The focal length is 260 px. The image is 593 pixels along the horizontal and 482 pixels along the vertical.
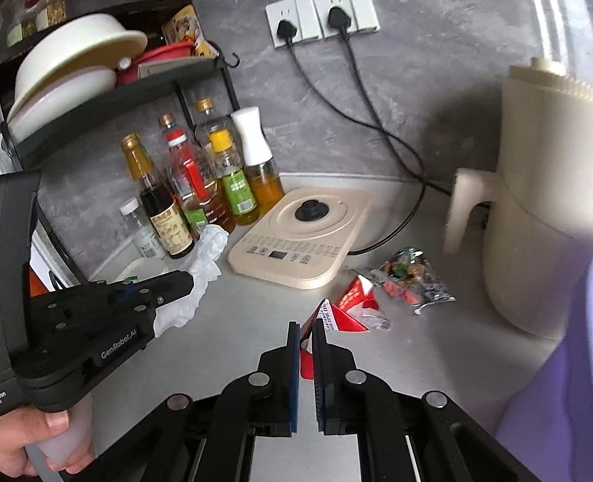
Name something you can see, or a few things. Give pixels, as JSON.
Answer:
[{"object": "red paper wrapper", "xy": [337, 319]}]

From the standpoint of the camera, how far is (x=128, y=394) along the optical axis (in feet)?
0.816

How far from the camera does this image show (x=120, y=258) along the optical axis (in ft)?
1.495

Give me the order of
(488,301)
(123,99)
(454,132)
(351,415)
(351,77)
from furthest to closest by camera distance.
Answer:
(351,77) → (454,132) → (123,99) → (488,301) → (351,415)

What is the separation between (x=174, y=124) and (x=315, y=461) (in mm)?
577

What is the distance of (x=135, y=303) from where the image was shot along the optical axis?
0.129 meters

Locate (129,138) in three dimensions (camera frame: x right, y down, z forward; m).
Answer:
(-0.275, -0.173, 0.347)

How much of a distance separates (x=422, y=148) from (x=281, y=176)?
286mm

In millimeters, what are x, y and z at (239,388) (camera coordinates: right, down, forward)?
(-16, 41, 64)

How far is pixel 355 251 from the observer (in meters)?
0.357

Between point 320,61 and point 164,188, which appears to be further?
point 164,188

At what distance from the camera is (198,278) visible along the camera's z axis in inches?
8.27

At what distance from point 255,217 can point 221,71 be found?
30.1 cm

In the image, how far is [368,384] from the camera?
65mm

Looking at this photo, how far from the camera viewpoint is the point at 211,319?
329 mm

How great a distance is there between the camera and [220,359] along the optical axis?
0.906ft

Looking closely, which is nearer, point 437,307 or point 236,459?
point 236,459

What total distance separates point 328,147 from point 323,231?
171mm
